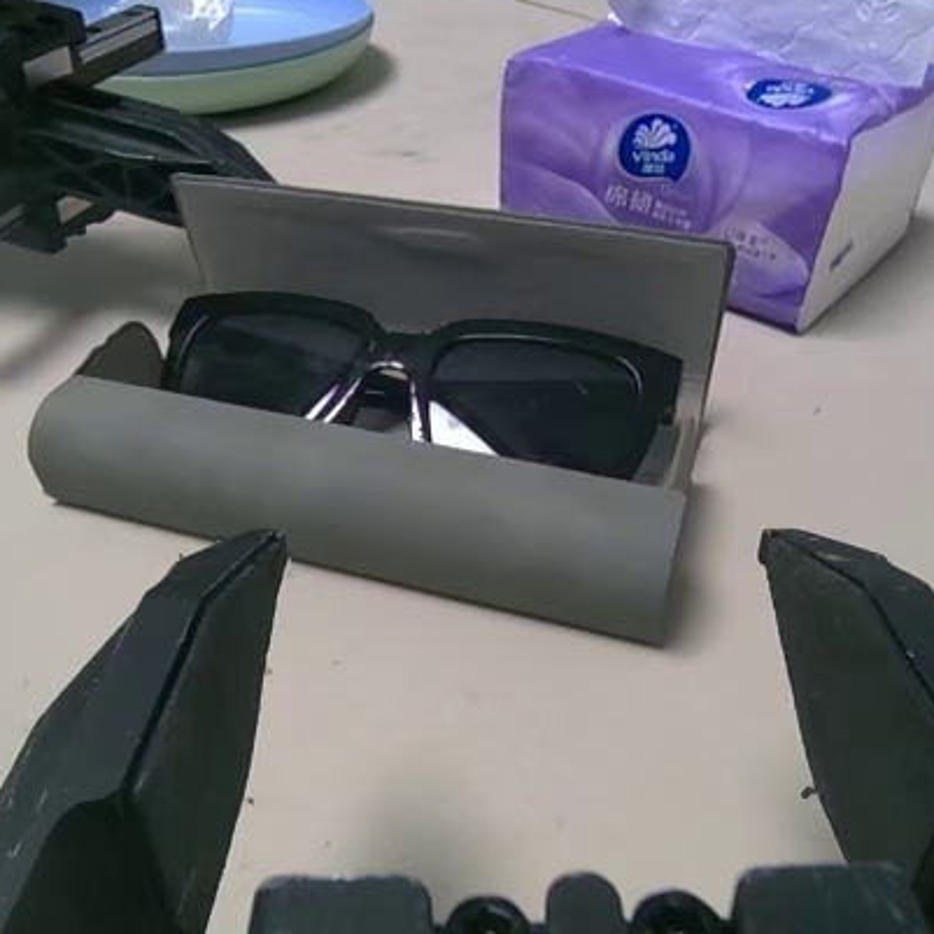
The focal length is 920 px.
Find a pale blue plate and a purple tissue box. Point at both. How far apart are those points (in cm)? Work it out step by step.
Pale blue plate: at (282, 19), depth ≈ 54.5 cm
Purple tissue box: at (783, 161), depth ≈ 26.4 cm
Difference across the image ≈ 26.6 cm
Depth difference = 54.5 - 26.4 = 28.1 cm
Straight-line distance = √(difference across the image² + depth difference²) = √(26.6² + 28.1²) = 38.7 cm
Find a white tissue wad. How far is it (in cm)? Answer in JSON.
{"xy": [867, 26], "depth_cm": 28.3}
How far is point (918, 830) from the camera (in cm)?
8.2
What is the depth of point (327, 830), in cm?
16.4
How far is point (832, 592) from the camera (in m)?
0.105
